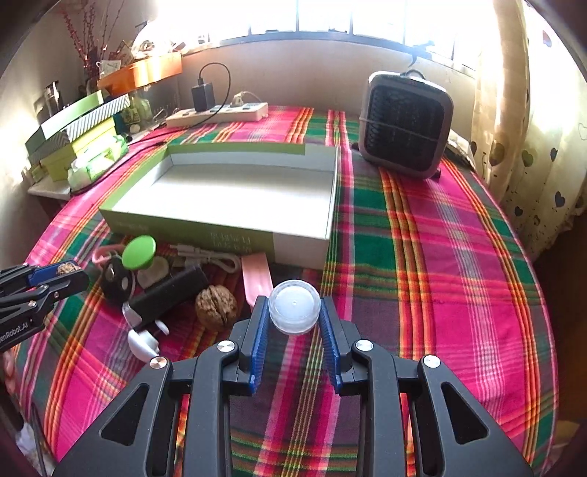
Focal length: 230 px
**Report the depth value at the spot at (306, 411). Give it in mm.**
The spot at (306, 411) sits about 106 millimetres away.

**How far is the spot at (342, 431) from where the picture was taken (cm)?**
About 9.5 centimetres from the camera.

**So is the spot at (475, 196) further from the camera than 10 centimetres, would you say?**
yes

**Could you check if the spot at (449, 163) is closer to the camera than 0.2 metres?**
no

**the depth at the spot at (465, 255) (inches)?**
The camera is 7.0 inches from the spot at (465, 255).

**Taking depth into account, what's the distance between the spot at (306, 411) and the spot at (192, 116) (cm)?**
Somewhere around 56.3 centimetres.

